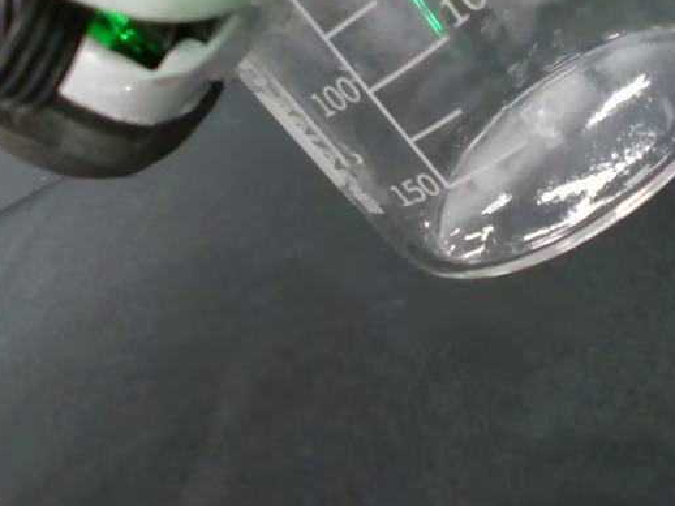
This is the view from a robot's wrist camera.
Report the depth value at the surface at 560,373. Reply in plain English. It's 0.182 meters away.
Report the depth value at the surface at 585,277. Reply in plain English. It's 0.199 meters away.
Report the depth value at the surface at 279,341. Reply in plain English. It's 0.254 meters away.
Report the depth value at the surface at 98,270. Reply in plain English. It's 0.382 meters away.
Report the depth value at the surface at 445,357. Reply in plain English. It's 0.207 meters away.
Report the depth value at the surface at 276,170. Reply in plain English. It's 0.345 meters away.
